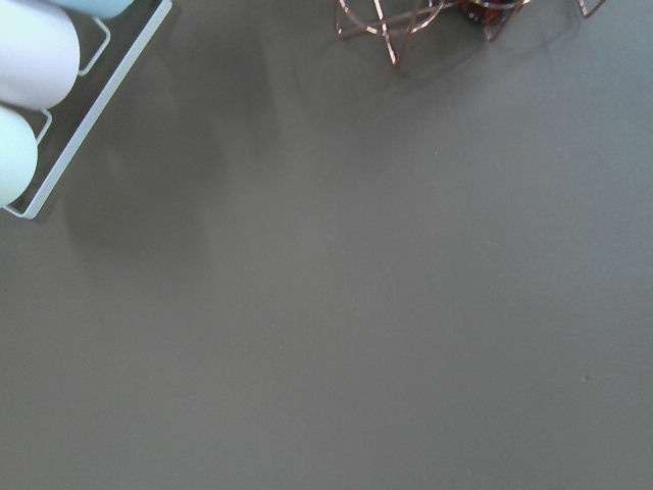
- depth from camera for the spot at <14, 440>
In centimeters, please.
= 39.0
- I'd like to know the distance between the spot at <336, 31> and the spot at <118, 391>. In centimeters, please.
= 36.2
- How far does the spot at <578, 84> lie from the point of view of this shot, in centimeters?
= 41.9
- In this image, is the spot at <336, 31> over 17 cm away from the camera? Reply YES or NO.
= YES
